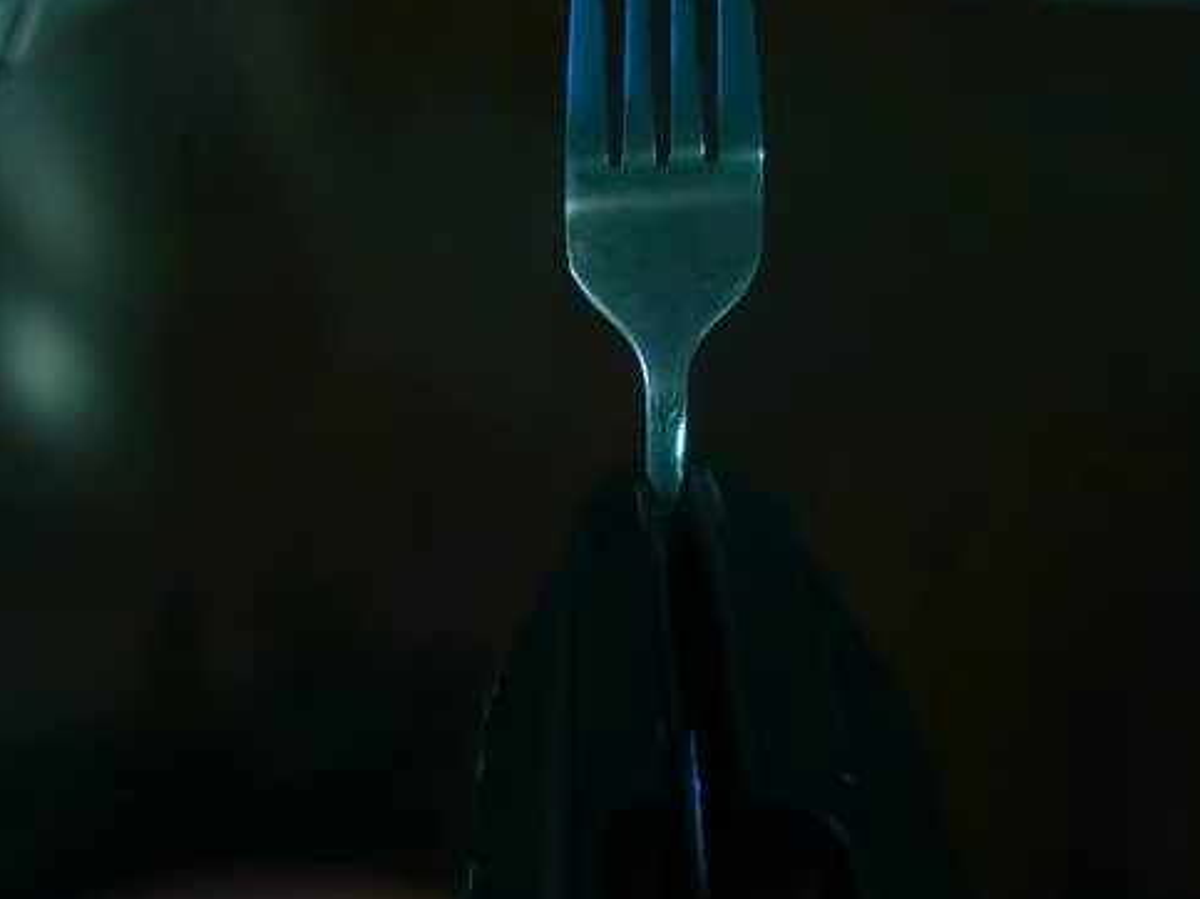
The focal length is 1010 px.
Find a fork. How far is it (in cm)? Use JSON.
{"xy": [664, 229], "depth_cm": 11.6}
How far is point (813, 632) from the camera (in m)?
0.08
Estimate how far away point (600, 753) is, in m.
0.07
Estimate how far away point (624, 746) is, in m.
0.07
